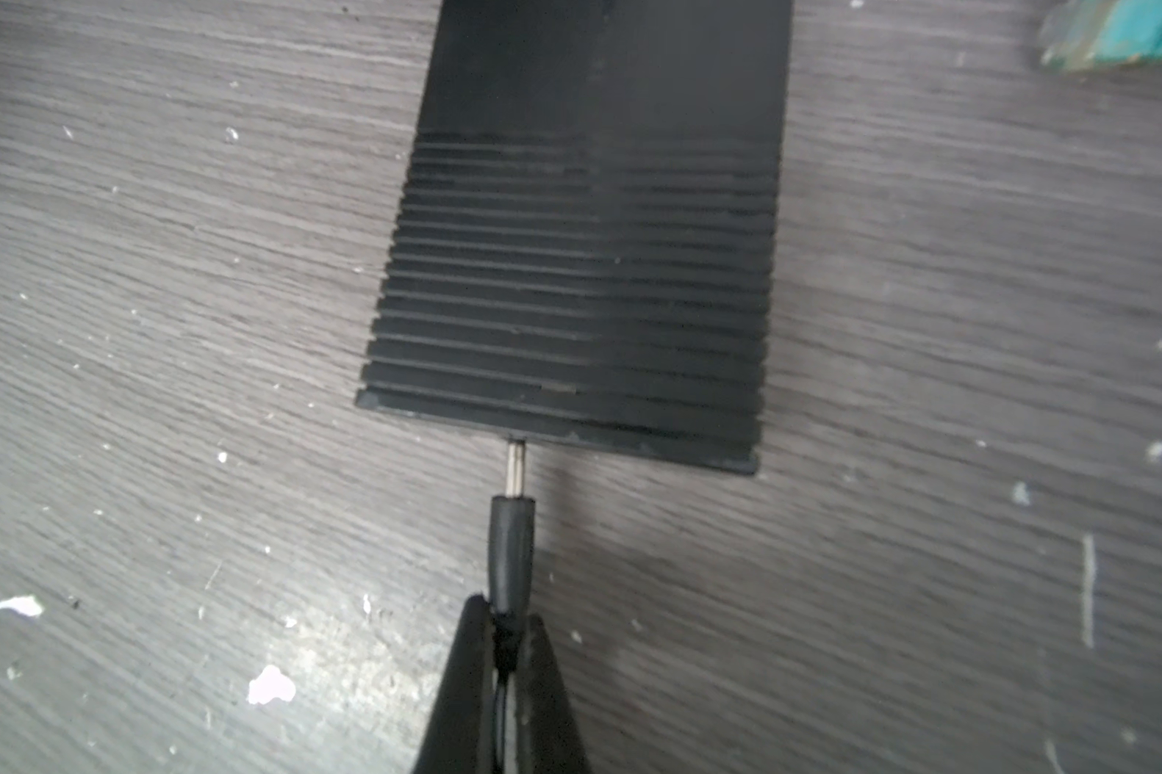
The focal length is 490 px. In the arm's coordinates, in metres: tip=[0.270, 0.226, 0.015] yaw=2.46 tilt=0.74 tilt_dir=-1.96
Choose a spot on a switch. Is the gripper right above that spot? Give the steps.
Switch: pixel (583, 257)
Where the gripper would land: (527, 632)
Offset right in the picture ≈ 0.016 m
Offset up in the picture ≈ 0.064 m
Picture right, in the arm's axes = (cos(yaw), sin(yaw)) = (cos(2.46), sin(2.46)) = (-0.777, 0.630)
Picture up, in the arm's axes = (-sin(yaw), cos(yaw)) = (-0.630, -0.777)
Move = offset right * picture right + offset up * picture up = 0.016 * (-0.777, 0.630) + 0.064 * (-0.630, -0.777) = (-0.053, -0.040) m
New position = tip + move = (0.270, 0.226) + (-0.053, -0.040) = (0.217, 0.186) m
Distance to move = sqrt((-0.053)^2 + (-0.040)^2) = 0.066 m
Lined up (within 0.02 m)? 0.066 >= 0.02, so no
